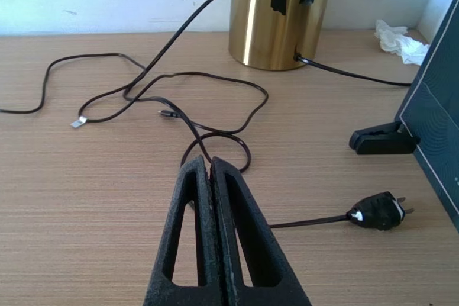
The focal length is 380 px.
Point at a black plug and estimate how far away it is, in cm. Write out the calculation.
Location: (378, 212)
Edges: (351, 222), (401, 205)
Span in pixels = √((401 − 351)² + (222 − 205)²) = 53 px
True span ≈ 5.0 cm
Distance = focal length × true span / span in pixels = 380 × 5.0 / 53 = 35.8 cm
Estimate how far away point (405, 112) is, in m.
0.425
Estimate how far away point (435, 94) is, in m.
0.376
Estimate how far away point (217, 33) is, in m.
0.595
